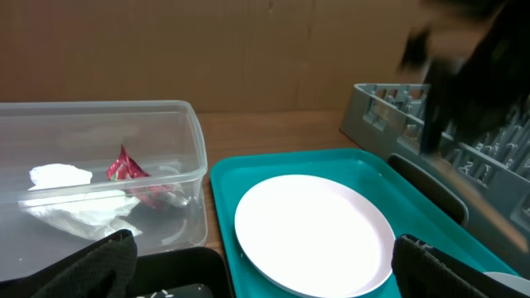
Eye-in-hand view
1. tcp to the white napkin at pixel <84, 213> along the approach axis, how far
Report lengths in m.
0.142m along the approach axis.
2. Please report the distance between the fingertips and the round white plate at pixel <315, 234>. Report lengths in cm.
Looks like 24.3cm.
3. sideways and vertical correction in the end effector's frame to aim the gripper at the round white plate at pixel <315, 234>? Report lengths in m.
You'd move 0.060m right and 0.159m down.
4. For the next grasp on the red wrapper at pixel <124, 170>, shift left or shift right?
That's left.
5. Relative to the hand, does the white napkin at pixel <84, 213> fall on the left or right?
Left.
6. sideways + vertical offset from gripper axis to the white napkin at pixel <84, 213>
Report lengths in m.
It's 0.183m left and 0.104m down.
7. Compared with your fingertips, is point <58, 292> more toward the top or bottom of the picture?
Point <58, 292> is nearer the bottom of the picture than the fingertips.
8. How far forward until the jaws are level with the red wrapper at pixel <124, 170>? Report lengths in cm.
Roughly 23.1cm ahead of the tips.
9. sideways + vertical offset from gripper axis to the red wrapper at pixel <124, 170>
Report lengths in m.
It's 0.184m left and 0.105m down.
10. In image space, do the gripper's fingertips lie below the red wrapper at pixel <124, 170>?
Yes.
